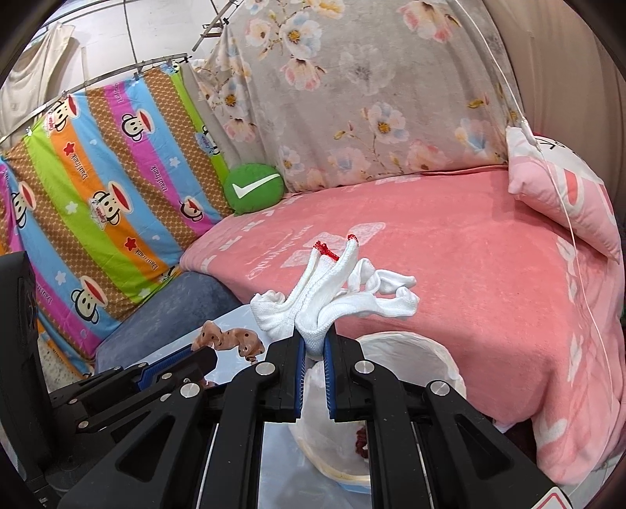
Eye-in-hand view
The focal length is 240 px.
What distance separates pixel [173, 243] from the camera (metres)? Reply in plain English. Pixel [173, 243] has a depth from the camera of 1.110 metres.
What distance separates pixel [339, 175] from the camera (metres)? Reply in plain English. Pixel [339, 175] has a depth from the camera of 1.105 metres.
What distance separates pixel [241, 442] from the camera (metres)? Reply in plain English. Pixel [241, 442] has a depth from the camera of 0.047 metres.
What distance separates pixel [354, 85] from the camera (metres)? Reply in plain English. Pixel [354, 85] has a depth from the camera of 0.726 metres.
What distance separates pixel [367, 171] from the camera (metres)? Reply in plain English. Pixel [367, 171] has a depth from the camera of 0.999 metres.
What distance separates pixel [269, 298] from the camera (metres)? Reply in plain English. Pixel [269, 298] has a depth from the camera of 0.151 metres.
